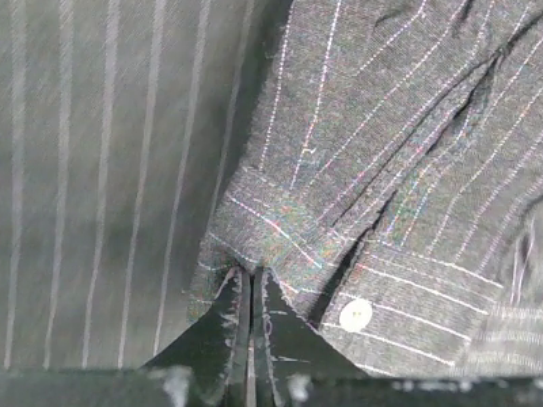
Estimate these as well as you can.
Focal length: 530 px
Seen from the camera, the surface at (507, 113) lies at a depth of 157 millimetres.
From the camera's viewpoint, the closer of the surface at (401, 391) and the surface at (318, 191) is the surface at (401, 391).
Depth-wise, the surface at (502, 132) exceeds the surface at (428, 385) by 127 millimetres.
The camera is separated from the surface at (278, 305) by 110 millimetres.
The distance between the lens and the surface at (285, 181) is 149 millimetres.
